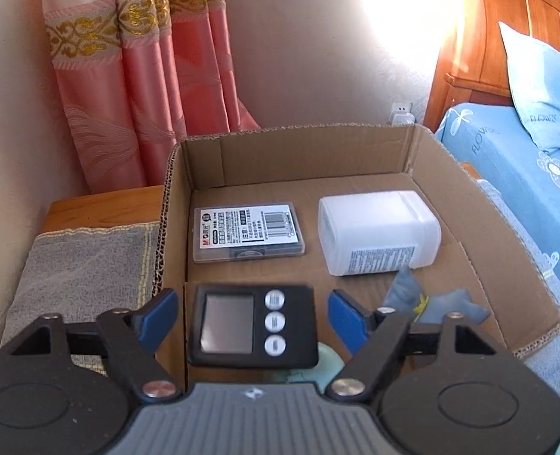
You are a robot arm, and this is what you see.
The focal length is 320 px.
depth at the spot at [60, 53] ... 27 cm.
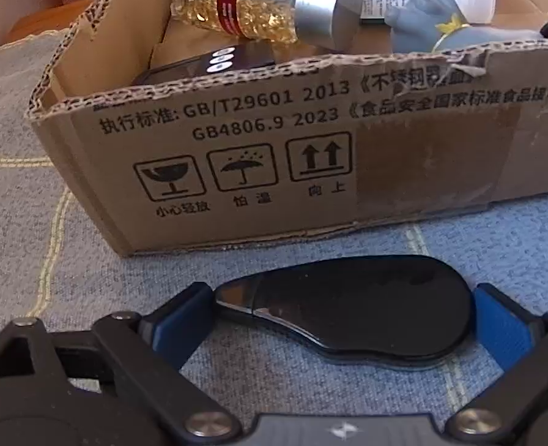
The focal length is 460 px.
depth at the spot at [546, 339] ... 8 cm.
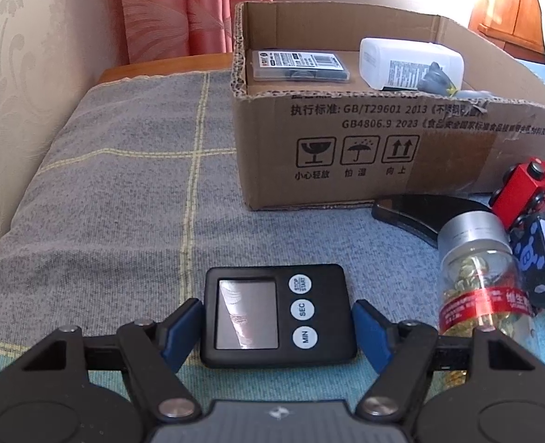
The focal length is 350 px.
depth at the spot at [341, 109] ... 16 cm.
